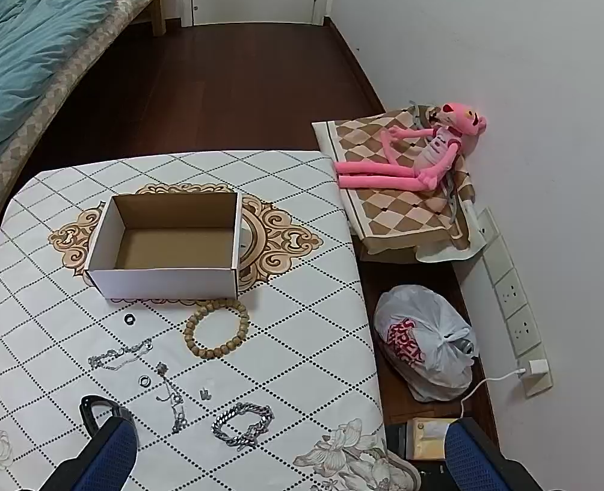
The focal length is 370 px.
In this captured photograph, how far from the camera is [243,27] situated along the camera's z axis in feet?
6.942

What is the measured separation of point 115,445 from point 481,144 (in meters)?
0.938

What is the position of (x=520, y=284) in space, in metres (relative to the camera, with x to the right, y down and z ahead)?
(0.462, 0.064, 0.685)

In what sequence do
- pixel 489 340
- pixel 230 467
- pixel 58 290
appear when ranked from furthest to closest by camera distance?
pixel 489 340, pixel 58 290, pixel 230 467

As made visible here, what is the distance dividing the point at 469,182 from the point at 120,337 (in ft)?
2.749

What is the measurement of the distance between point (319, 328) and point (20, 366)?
1.278ft

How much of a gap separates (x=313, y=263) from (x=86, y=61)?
1.049 m

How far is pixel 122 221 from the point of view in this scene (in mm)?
479

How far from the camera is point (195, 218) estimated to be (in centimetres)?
49.2

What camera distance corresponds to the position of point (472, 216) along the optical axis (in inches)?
33.13

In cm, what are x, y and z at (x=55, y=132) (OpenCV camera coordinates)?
(-106.5, -55.8, 133.1)

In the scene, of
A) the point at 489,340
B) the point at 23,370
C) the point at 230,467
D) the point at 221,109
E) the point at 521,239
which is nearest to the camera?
the point at 230,467

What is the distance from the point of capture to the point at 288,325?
432mm

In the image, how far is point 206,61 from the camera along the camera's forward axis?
5.762 ft

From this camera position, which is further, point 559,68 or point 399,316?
point 399,316

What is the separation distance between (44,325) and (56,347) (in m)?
0.040

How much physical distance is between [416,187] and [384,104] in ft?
2.213

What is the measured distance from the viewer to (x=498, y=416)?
70.9cm

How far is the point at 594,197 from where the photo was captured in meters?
0.487

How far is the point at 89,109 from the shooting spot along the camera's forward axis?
1.435 metres

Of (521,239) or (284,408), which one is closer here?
(284,408)

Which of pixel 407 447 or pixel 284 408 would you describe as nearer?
pixel 284 408

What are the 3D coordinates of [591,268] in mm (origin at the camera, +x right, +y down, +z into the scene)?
(497, 12, 496)
